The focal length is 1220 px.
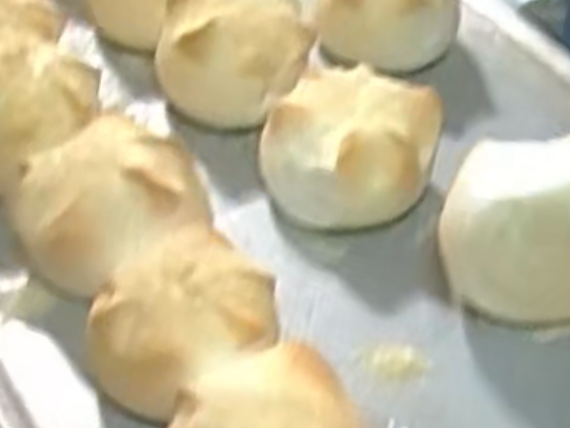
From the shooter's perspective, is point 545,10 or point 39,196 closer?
point 39,196

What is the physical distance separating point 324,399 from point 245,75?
194 mm

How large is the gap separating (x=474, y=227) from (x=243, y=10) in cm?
15.9

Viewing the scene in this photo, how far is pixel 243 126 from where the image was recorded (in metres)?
0.554

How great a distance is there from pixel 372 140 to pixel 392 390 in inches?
4.09

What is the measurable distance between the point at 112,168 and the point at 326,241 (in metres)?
0.101

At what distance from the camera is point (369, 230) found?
519 millimetres

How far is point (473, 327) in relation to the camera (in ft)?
1.593

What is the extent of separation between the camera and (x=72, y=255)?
0.462 m

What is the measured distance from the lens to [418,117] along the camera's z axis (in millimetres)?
510

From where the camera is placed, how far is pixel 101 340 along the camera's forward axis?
425 millimetres

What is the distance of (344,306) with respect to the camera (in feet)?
1.605

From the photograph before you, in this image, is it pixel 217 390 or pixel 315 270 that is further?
pixel 315 270

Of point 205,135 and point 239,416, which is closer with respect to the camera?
point 239,416

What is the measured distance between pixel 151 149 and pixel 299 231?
79 millimetres

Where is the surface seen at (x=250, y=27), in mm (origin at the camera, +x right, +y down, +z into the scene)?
(-15, -81, 533)

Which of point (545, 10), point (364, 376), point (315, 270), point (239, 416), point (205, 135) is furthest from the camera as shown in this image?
point (545, 10)

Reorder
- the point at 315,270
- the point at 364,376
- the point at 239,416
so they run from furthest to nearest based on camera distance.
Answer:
the point at 315,270 → the point at 364,376 → the point at 239,416

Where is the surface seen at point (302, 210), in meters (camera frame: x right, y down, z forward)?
(0.007, -0.002, 0.510)

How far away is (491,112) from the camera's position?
1.928ft

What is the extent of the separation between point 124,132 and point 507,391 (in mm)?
178

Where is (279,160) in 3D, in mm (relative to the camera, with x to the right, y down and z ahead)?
(-2, -22, 514)

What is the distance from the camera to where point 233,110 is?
55.0 centimetres
